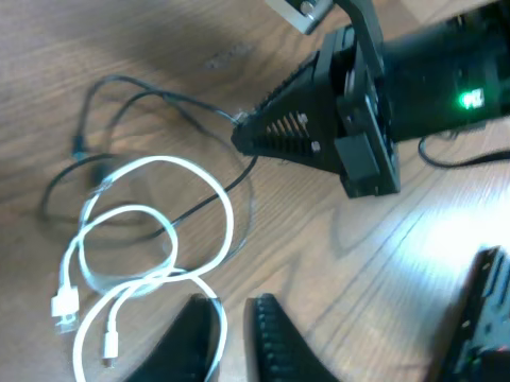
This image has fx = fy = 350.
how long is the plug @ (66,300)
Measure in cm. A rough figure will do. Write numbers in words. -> three centimetres
